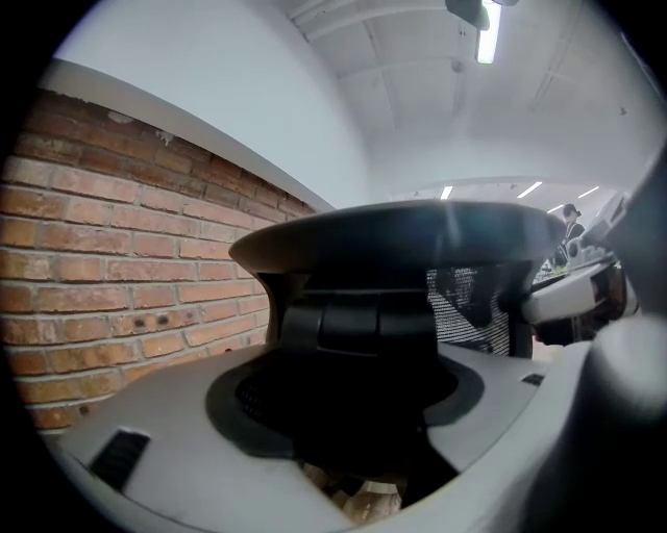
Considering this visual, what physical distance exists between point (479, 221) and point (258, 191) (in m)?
0.657

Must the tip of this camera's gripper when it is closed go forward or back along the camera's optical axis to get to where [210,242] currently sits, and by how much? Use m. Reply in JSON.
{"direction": "forward", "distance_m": 0.257}

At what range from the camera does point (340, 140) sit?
0.975 meters

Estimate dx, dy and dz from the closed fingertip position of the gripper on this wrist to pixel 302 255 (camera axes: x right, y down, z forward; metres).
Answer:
(-0.026, -0.056, -0.037)

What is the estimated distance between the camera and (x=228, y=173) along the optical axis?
410mm

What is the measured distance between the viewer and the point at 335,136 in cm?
88.6

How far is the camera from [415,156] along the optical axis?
66.93 inches

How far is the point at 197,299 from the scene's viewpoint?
32.1cm

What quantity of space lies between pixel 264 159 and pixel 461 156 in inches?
90.92

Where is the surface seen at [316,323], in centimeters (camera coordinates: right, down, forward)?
(-1.2, 2.9, 7.1)

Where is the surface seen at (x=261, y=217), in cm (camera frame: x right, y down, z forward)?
(-30.0, -17.0, 54.3)

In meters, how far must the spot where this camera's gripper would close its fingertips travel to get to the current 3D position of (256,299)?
0.499

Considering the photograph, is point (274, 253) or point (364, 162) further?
point (364, 162)

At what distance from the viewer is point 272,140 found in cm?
41.8

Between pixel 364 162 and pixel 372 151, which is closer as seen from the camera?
pixel 364 162

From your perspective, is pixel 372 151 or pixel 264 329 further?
pixel 372 151

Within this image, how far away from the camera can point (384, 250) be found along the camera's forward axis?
62 mm

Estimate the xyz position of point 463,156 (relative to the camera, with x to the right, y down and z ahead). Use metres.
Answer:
(1.559, -1.344, 1.467)

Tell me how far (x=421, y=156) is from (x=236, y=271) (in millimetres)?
2307

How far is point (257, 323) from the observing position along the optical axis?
1.602 feet

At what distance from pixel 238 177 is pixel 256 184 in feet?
0.275

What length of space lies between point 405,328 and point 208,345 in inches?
20.11

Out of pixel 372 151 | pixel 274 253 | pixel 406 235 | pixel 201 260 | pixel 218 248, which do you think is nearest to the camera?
pixel 406 235

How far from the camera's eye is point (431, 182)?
1.654 meters

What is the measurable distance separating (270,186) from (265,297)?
0.445 m

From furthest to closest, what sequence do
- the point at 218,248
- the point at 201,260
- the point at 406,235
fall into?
the point at 218,248 > the point at 201,260 > the point at 406,235

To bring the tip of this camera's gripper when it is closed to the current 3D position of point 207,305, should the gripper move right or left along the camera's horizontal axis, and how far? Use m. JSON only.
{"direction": "left", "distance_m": 0.370}
